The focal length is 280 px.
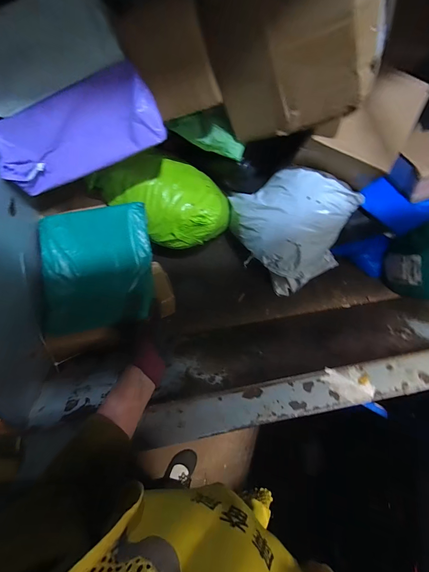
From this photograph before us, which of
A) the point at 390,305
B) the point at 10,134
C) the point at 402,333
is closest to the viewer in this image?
the point at 10,134

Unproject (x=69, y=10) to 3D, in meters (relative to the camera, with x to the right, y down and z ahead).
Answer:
(-0.221, -0.420, 0.425)

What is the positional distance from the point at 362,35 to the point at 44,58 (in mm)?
488

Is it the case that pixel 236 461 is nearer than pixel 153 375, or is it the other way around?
pixel 153 375

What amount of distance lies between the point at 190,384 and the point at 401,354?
43.6 centimetres

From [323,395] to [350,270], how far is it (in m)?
0.416

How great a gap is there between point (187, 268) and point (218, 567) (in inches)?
24.66

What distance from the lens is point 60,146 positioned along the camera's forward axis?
1.690 ft

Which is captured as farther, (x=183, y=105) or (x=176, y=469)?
(x=176, y=469)

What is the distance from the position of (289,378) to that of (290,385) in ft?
0.039

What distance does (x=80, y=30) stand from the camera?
43.7 cm

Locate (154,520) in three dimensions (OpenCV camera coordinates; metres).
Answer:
(-0.054, 0.211, 0.250)

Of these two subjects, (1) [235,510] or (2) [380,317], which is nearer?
(1) [235,510]

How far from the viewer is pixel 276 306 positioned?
728mm

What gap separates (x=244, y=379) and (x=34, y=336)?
42.4cm

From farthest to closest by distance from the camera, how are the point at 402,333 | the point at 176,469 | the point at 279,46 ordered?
the point at 176,469 > the point at 402,333 > the point at 279,46

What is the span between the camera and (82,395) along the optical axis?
53.0cm

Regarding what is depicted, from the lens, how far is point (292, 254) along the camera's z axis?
61.9 centimetres

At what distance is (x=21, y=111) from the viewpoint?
1.570 feet

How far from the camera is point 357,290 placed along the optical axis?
0.772 m

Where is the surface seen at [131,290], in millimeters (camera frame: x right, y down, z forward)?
(-185, 9, 622)

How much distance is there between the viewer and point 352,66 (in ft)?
1.381

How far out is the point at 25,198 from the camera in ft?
1.927
